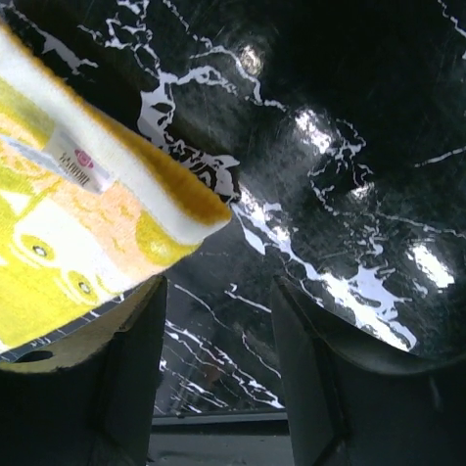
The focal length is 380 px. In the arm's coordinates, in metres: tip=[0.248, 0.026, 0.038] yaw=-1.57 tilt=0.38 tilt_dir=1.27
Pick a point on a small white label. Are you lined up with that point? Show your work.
Small white label: pixel (63, 157)
Going straight down, the gripper lands at: (243, 232)
Gap right in the image ≈ -0.070 m
Gap up in the image ≈ 0.036 m
Image right, in the arm's axes = (cos(yaw), sin(yaw)) = (cos(-1.57), sin(-1.57)) = (0.001, -1.000)
Image up, in the arm's axes = (-sin(yaw), cos(yaw)) = (1.000, 0.001)
Move = gap right × image right + gap up × image up = -0.070 × (0.001, -1.000) + 0.036 × (1.000, 0.001) = (0.036, 0.070) m
New position = tip + move = (0.248, 0.026) + (0.036, 0.070) = (0.284, 0.096) m
Length of the move = √(0.036² + 0.070²) = 0.079 m
Lined up (within 0.02 m)? 0.079 ≥ 0.02, so no
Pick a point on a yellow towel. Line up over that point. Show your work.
Yellow towel: pixel (52, 209)
Going straight down, the gripper lands at: (243, 232)
Gap right in the image ≈ -0.100 m
Gap up in the image ≈ -0.008 m (as if seen from straight overhead; perspective puts the point's pixel above the landing spot)
Image right, in the arm's axes = (cos(yaw), sin(yaw)) = (cos(-1.57), sin(-1.57)) = (0.001, -1.000)
Image up, in the arm's axes = (-sin(yaw), cos(yaw)) = (1.000, 0.001)
Move = gap right × image right + gap up × image up = -0.100 × (0.001, -1.000) + (-0.008) × (1.000, 0.001) = (-0.008, 0.100) m
New position = tip + move = (0.248, 0.026) + (-0.008, 0.100) = (0.240, 0.126) m
Length of the move = √((-0.008)² + 0.100²) = 0.100 m
Lined up to begin with (within 0.02 m)? 0.100 ≥ 0.02, so no
